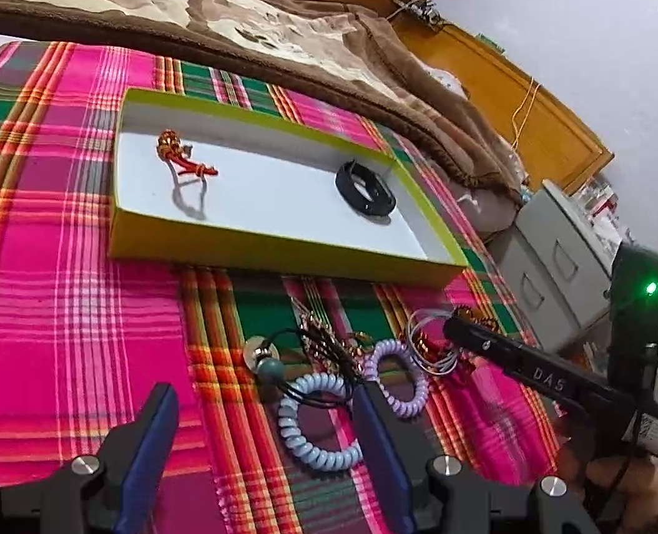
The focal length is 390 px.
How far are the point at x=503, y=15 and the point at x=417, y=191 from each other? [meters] 1.844 meters.
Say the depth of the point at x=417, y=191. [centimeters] 37.6 centimeters.
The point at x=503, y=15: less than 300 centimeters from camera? Yes.
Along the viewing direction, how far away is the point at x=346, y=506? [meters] 0.158 meters.
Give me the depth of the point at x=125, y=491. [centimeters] 6.1 centimeters.
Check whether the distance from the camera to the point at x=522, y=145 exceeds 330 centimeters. No.
